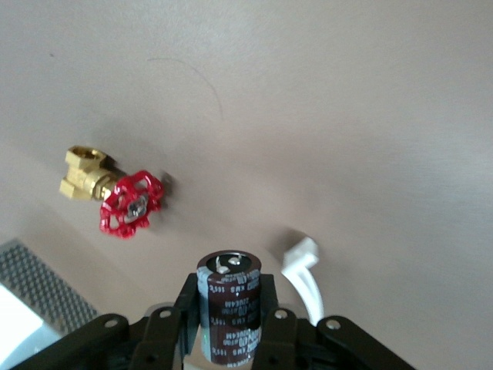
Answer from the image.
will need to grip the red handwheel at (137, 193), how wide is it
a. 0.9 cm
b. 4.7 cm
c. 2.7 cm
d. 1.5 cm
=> b
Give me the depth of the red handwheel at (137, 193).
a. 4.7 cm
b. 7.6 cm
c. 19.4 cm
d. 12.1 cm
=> c
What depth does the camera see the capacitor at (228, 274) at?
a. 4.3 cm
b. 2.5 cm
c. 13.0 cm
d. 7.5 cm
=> c
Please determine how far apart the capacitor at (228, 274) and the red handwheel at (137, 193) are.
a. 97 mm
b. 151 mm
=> a
